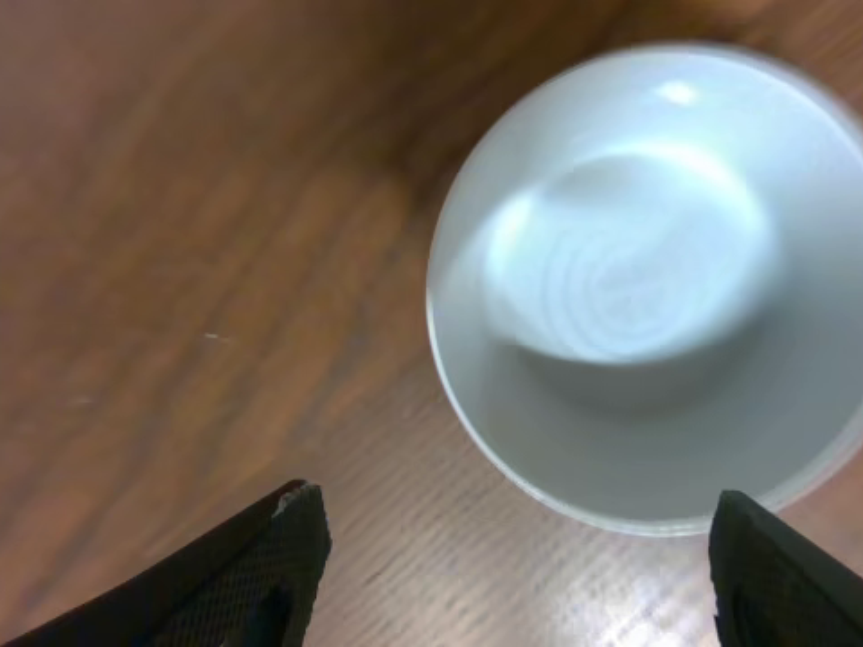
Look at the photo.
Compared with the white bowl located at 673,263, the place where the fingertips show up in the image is lower.
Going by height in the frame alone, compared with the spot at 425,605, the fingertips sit higher.
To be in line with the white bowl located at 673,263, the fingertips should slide 5.1 centimeters right.
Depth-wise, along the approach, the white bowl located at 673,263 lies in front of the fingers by 10.3 centimeters.
